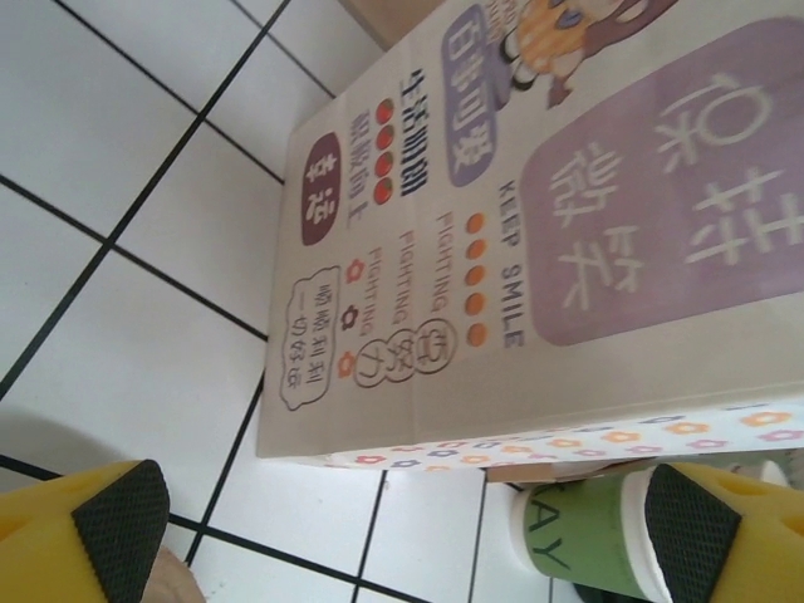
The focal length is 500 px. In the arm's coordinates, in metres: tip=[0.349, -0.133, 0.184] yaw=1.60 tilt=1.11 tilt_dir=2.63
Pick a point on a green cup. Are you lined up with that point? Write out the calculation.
Green cup: pixel (588, 542)
Going straight down, the gripper lands at: (106, 502)
Error right in the image ≈ 0.287 m
Error up in the image ≈ -0.020 m
Image right, in the arm's axes = (cos(yaw), sin(yaw)) = (cos(1.60), sin(1.60)) = (-0.029, 1.000)
Image up, in the arm's axes = (-sin(yaw), cos(yaw)) = (-1.000, -0.029)
Move = error right * image right + error up * image up = 0.287 * (-0.029, 1.000) + (-0.020) * (-1.000, -0.029) = (0.012, 0.288) m
Goal = tip + move = (0.349, -0.133) + (0.012, 0.288) = (0.361, 0.155) m
Length of the move = sqrt(0.012^2 + 0.288^2) = 0.288 m
Lined up (within 0.02 m)? 0.288 >= 0.02, so no
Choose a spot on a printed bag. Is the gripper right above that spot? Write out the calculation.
Printed bag: pixel (529, 239)
Going straight down, the gripper lands at: (106, 502)
Error right in the image ≈ 0.061 m
Error up in the image ≈ 0.081 m
Image right, in the arm's axes = (cos(yaw), sin(yaw)) = (cos(1.60), sin(1.60)) = (-0.029, 1.000)
Image up, in the arm's axes = (-sin(yaw), cos(yaw)) = (-1.000, -0.029)
Move = error right * image right + error up * image up = 0.061 * (-0.029, 1.000) + 0.081 * (-1.000, -0.029) = (-0.083, 0.059) m
Goal = tip + move = (0.349, -0.133) + (-0.083, 0.059) = (0.266, -0.074) m
Length of the move = sqrt((-0.083)^2 + 0.059^2) = 0.102 m
Lined up (within 0.02 m)? 0.102 >= 0.02, so no
